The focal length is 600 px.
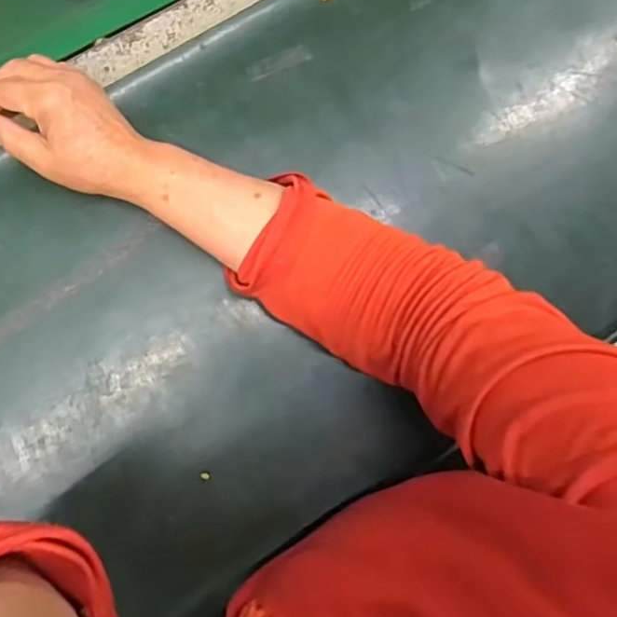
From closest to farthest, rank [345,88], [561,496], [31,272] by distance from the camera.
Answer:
[561,496], [31,272], [345,88]

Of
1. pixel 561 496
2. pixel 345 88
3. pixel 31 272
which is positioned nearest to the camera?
pixel 561 496

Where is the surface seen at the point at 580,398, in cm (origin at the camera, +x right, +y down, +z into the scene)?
(11.3, 3.3, 29.9)

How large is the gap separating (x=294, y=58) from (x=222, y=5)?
0.238ft

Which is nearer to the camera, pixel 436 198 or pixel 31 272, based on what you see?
pixel 31 272

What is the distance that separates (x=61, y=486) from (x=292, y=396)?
0.554ft

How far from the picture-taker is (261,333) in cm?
44.0

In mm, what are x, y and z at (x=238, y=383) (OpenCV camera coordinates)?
(-54, 48, 439)

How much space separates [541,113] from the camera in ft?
1.590

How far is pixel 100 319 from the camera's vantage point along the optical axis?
42.3cm

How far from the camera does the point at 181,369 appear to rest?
433 mm

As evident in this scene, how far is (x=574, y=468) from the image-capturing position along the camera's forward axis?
0.280 metres

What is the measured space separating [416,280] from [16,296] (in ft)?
0.903

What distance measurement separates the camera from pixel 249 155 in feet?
1.485

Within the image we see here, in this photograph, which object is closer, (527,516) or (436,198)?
(527,516)

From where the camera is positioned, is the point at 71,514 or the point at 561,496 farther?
the point at 71,514

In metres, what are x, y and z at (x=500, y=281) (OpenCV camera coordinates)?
(0.110, -0.022, 0.386)

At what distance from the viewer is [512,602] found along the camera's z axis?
0.878 ft

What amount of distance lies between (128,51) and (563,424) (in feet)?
1.218

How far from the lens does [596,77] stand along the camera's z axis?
0.490 meters

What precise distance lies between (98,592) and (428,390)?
0.210 metres

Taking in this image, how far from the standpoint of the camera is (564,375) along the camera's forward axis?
313 mm

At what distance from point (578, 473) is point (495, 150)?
0.897 ft
